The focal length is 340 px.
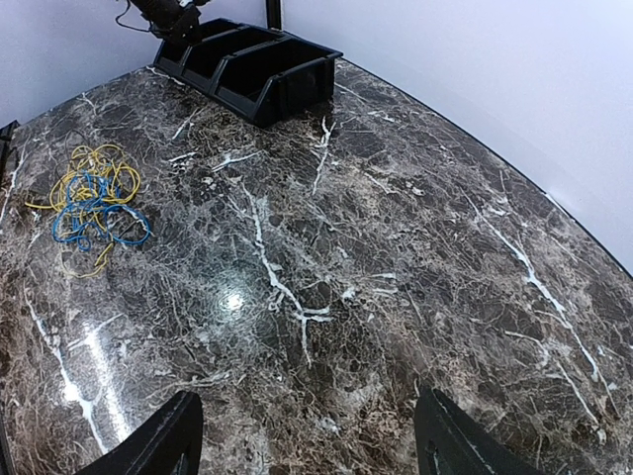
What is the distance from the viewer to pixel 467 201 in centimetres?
38.2

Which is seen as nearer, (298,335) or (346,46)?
(298,335)

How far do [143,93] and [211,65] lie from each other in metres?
0.14

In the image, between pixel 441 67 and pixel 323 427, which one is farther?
pixel 441 67

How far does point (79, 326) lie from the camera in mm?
281

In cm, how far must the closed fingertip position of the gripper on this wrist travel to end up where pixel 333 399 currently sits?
17.5

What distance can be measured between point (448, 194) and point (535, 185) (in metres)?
0.18

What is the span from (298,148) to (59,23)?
636 millimetres

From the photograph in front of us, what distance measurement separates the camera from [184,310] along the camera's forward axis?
0.977ft

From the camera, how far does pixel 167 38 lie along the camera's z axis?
19.47 inches

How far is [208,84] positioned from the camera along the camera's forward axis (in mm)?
487

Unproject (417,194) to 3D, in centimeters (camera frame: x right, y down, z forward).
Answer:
(13.2, -5.2, 38.8)

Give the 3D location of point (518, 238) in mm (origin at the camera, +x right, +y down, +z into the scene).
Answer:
(248, 1, 347)

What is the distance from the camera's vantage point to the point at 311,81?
0.47 m

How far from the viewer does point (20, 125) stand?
578mm

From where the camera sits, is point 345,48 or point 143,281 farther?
point 345,48

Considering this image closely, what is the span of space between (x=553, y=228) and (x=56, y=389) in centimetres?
58.6

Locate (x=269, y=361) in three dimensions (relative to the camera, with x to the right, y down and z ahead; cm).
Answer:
(-3.2, 10.3, 26.9)

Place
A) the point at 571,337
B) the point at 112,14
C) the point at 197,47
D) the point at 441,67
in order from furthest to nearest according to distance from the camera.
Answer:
the point at 112,14
the point at 197,47
the point at 441,67
the point at 571,337

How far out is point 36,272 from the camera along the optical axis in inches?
12.51

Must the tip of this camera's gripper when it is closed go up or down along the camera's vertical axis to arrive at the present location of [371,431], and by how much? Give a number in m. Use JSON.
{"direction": "down", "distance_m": 0.099}

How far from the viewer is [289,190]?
15.42 inches

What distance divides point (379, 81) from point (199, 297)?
0.49 m

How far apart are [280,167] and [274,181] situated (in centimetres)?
2.6

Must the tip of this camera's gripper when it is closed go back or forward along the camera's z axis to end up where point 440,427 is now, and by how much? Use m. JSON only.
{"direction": "back", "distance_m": 0.019}

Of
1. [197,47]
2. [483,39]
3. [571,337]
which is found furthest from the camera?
[197,47]

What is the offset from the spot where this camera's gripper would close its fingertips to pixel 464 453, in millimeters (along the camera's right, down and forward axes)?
(35, -3, -33)
